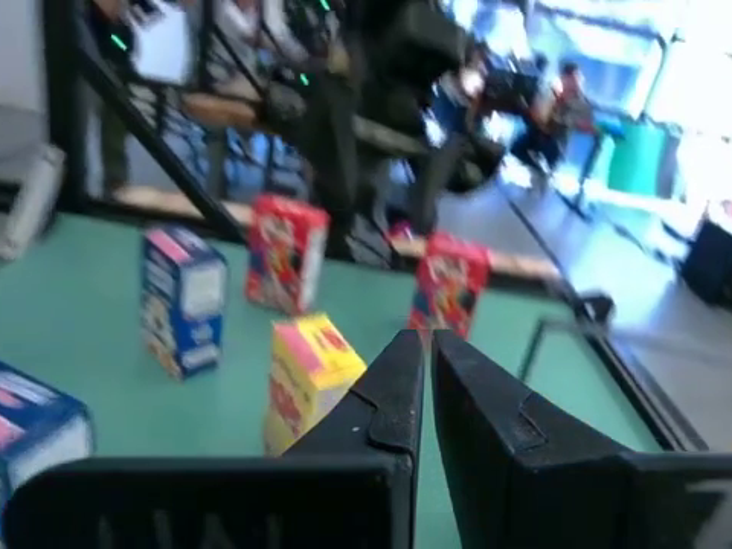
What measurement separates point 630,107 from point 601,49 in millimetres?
519

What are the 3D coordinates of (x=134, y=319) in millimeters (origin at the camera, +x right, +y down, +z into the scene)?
(-239, 47, 527)

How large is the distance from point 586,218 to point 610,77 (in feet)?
3.743

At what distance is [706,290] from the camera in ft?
9.954

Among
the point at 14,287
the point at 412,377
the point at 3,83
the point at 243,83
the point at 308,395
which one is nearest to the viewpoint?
the point at 412,377

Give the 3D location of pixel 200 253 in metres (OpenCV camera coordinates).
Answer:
(-0.140, -0.017, 0.428)

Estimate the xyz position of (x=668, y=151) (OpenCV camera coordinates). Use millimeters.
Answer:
(2344, -950, 3727)

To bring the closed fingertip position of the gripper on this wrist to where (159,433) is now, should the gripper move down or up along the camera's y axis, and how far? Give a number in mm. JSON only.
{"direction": "down", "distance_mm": 109}

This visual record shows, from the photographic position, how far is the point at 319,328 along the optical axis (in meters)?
0.352

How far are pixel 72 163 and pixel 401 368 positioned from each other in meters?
0.708

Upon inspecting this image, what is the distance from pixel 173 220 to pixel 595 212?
392.3 centimetres

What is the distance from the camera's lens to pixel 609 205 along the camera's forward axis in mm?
3957

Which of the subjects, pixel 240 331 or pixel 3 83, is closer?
pixel 240 331

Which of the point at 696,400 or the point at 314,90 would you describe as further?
the point at 696,400

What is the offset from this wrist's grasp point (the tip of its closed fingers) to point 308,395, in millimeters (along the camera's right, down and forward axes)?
(-51, 57, 204)

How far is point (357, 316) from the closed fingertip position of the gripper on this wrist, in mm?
500

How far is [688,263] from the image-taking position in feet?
10.554

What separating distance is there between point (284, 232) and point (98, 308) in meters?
0.208

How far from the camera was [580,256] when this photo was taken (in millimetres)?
3382

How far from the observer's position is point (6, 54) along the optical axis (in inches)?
139.01

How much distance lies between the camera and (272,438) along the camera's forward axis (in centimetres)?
38.4

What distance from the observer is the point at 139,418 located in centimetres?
41.3

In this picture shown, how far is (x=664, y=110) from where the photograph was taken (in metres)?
3.879

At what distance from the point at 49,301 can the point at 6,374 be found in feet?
0.999

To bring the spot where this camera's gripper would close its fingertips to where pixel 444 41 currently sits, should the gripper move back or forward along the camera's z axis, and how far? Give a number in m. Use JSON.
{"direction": "forward", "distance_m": 0.210}

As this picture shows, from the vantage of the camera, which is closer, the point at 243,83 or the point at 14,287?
the point at 14,287

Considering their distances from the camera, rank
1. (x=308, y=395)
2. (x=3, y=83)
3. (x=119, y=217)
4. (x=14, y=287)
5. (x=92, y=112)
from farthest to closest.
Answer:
(x=3, y=83)
(x=119, y=217)
(x=92, y=112)
(x=14, y=287)
(x=308, y=395)
